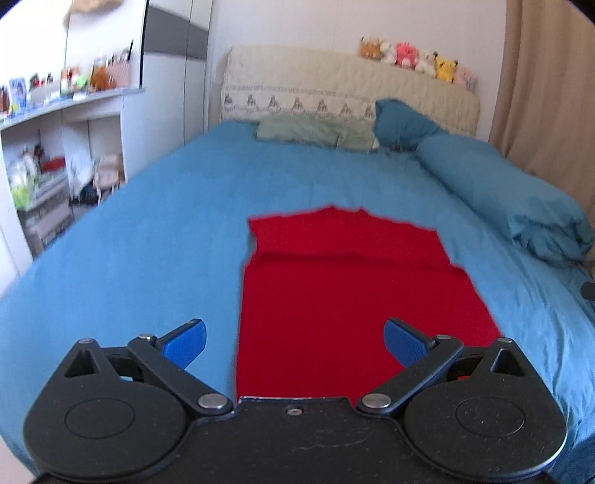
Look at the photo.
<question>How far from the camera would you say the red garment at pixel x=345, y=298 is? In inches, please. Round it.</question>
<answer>17 inches.</answer>
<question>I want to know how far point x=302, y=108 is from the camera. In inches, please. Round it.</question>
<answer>64 inches.</answer>
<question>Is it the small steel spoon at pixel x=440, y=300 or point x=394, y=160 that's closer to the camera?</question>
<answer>I don't see the small steel spoon anywhere in the frame.</answer>
